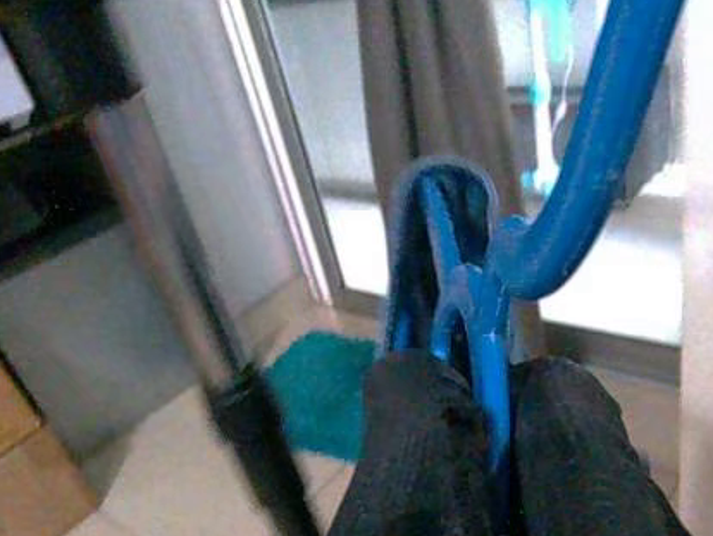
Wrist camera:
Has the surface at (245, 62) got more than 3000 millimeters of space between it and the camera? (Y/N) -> N
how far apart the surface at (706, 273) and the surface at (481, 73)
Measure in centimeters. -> I'd say 46.5 centimeters.
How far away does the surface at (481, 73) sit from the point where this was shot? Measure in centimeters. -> Roughly 94.8 centimeters from the viewpoint.
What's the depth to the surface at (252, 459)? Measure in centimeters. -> Estimated at 31.8 centimeters.
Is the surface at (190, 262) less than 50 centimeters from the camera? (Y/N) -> Y
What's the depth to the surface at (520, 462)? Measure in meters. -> 0.070 meters, roughly.
